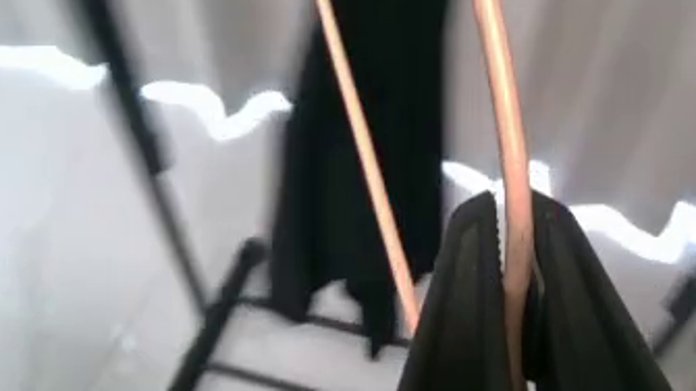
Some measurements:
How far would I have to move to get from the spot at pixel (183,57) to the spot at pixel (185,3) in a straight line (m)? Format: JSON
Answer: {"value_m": 0.155}
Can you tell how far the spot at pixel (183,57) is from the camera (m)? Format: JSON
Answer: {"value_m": 1.544}
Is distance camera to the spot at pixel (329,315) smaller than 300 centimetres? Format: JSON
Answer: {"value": true}
